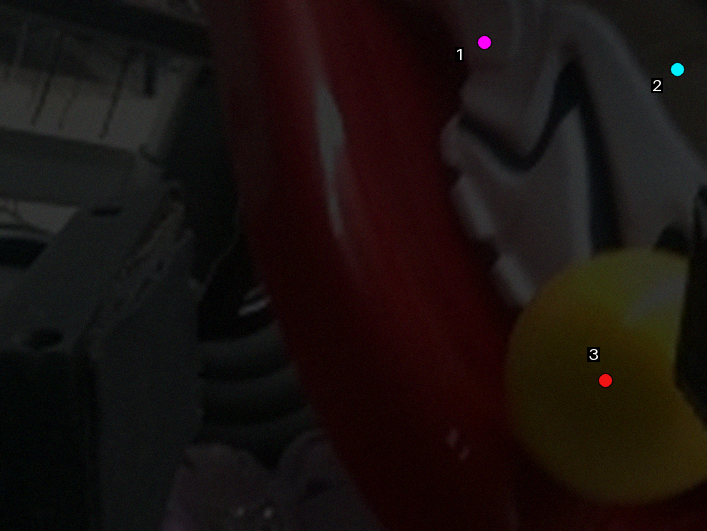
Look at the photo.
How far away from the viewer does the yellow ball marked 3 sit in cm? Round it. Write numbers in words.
twelve centimetres
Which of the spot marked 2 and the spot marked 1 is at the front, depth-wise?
the spot marked 2
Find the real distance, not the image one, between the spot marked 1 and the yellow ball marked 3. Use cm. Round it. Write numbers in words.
eight centimetres
